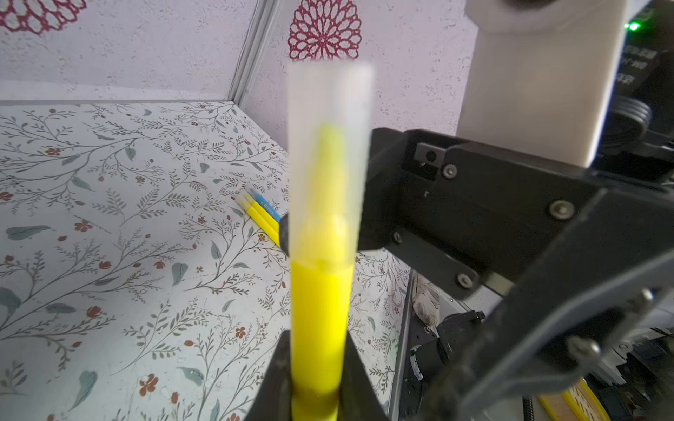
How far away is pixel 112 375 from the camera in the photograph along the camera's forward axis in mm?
224

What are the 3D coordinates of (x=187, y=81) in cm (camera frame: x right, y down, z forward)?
(-33.6, -30.1, 59.8)

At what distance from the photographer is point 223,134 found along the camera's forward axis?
565mm

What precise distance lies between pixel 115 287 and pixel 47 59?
14.98 inches

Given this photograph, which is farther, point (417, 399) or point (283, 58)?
point (283, 58)

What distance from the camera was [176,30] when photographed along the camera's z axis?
1.638ft

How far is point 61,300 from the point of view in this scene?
0.782 ft

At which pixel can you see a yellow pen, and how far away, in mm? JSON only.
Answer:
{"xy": [318, 309], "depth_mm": 58}

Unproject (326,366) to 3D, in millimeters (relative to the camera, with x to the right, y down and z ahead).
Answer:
(2, 40, 63)

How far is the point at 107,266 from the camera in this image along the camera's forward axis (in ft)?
0.911

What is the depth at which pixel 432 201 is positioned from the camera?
118 millimetres

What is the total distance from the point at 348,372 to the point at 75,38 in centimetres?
59.9

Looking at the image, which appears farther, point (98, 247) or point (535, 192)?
point (98, 247)

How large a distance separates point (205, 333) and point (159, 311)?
5.8 cm

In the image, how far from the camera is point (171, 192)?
0.388 metres

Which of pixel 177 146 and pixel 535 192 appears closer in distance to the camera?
pixel 535 192

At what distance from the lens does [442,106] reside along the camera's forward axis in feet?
1.845

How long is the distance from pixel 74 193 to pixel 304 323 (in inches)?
16.05
